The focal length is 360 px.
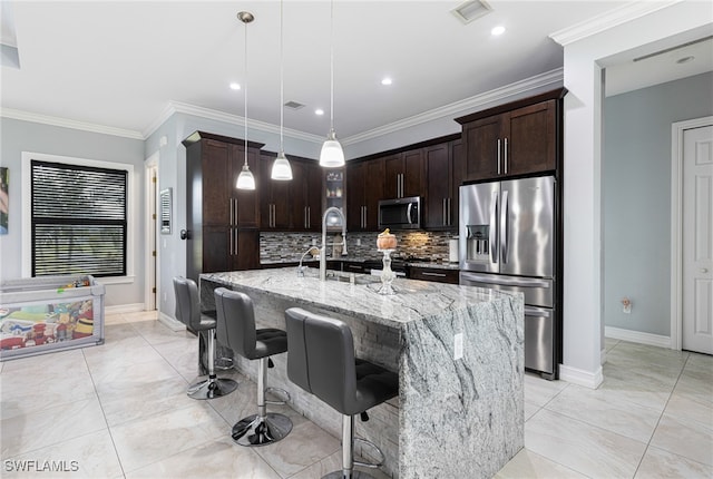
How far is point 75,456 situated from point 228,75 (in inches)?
140

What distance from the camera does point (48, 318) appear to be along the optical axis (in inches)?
156

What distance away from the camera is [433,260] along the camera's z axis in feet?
16.8

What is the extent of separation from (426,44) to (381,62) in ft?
1.71

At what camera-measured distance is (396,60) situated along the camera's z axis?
11.7ft

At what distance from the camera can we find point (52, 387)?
10.1ft

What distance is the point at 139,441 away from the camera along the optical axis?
223 cm

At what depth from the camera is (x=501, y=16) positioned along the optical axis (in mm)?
2828

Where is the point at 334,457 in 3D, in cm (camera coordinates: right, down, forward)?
(-13, 126, 206)

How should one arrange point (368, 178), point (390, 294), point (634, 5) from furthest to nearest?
1. point (368, 178)
2. point (634, 5)
3. point (390, 294)

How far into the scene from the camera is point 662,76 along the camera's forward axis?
3.84 m

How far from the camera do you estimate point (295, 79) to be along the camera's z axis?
3.99 meters

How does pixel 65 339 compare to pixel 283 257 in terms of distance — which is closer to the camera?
pixel 65 339

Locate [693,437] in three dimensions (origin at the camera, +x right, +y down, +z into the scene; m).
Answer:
(2.12, 1.25, 2.25)

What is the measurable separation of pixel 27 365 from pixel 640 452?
17.0 ft

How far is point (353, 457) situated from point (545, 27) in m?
3.50

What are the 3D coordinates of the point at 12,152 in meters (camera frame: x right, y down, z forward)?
(-4.77, -1.21, 4.96)

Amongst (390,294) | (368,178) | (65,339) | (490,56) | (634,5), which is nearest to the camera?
(390,294)

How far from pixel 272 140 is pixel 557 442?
518 cm

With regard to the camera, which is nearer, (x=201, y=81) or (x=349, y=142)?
(x=201, y=81)

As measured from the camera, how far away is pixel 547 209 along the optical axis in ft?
10.2

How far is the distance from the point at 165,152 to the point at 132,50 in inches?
74.1

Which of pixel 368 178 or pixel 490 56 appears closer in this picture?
pixel 490 56
